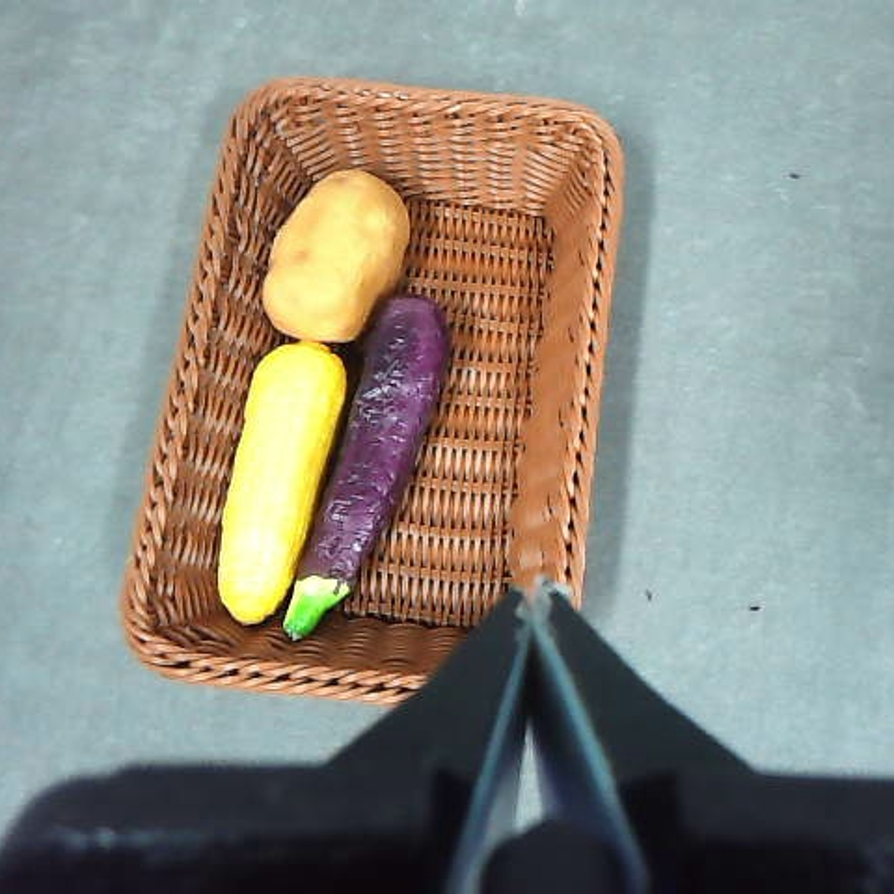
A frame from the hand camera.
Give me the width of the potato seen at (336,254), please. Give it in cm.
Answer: 5.9 centimetres
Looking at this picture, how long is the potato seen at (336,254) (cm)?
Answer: 8.9 centimetres
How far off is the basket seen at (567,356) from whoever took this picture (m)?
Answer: 0.405 metres
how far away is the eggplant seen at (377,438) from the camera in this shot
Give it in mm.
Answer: 390 millimetres
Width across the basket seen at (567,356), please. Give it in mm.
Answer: 192 millimetres
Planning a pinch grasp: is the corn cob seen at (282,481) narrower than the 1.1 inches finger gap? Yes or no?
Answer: no
